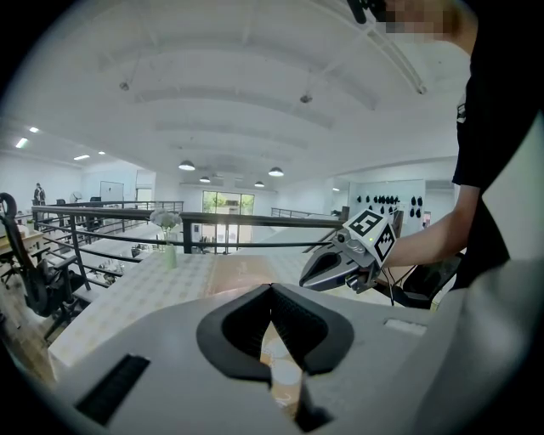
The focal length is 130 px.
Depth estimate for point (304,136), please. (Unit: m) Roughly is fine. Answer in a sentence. Point (304,136) has a depth from the camera of 3.26 m.
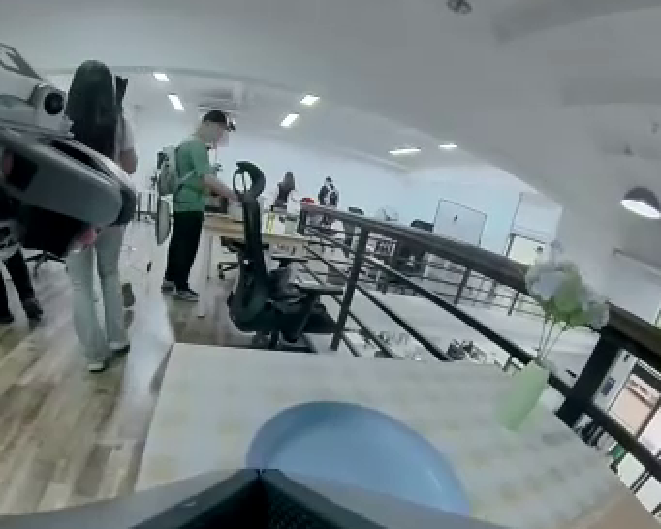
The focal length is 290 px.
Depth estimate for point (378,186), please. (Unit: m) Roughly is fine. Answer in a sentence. Point (378,186) has a depth from the camera of 4.94 m.
